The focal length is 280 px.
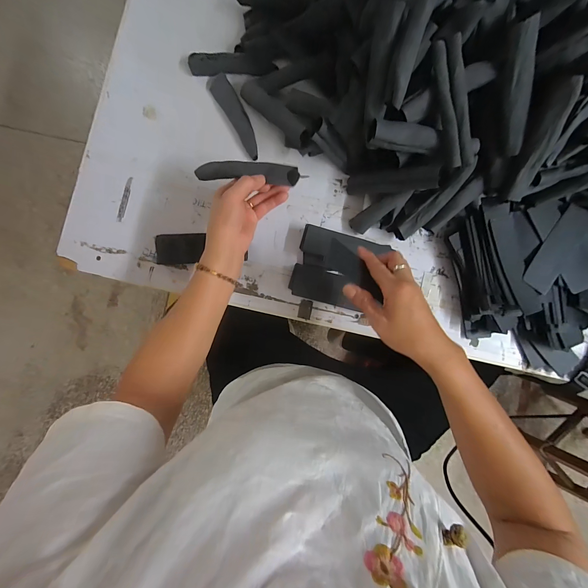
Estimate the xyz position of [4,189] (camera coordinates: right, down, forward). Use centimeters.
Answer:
(-139.7, -50.3, 135.9)

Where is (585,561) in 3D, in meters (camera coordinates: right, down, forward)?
(0.280, 0.257, 0.270)

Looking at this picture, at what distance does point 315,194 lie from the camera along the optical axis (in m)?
0.49

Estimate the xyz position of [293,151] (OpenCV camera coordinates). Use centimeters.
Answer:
(-0.2, -25.2, 49.9)

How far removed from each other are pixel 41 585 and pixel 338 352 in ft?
3.79

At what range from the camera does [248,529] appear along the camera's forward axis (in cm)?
18.7

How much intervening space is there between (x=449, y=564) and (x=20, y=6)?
231.4 cm

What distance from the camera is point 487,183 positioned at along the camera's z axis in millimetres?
436

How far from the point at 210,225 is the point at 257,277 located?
135 millimetres

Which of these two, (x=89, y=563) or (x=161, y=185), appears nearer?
(x=89, y=563)

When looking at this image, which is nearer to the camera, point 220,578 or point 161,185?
point 220,578

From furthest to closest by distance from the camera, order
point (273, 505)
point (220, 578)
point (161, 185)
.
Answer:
point (161, 185) → point (273, 505) → point (220, 578)

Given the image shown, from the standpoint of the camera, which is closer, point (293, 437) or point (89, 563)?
point (89, 563)

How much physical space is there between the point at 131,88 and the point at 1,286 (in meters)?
1.28

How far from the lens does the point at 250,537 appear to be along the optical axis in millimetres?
182

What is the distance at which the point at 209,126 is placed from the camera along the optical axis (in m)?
0.49

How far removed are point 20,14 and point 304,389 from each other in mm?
2122

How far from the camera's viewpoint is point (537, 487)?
0.943 ft

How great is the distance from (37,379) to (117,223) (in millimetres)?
1242

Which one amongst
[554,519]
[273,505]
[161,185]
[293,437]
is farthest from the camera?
[161,185]

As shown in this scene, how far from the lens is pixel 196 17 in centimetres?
50.0

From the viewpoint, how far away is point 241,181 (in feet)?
1.19

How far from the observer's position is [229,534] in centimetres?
18.4
